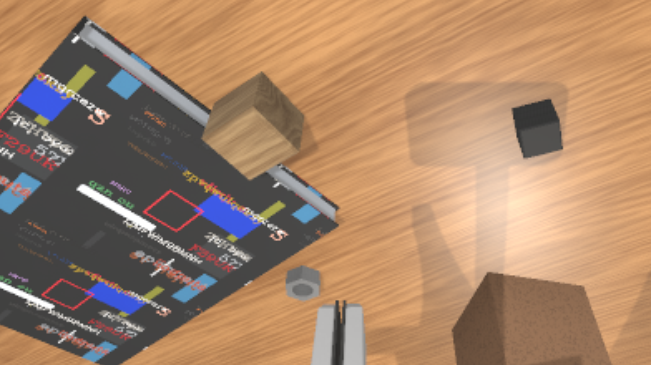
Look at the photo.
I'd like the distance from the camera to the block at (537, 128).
Around 23.2 cm.
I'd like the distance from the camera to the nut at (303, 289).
Around 33.8 cm.
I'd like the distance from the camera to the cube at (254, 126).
Around 22.7 cm.
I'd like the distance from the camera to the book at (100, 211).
Around 28.7 cm.
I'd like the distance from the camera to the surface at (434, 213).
Around 29.5 cm.
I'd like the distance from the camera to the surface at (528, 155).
Around 24.2 cm.
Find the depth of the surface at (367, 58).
23.4 cm or so.
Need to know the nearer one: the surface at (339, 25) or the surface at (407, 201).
It's the surface at (339, 25).
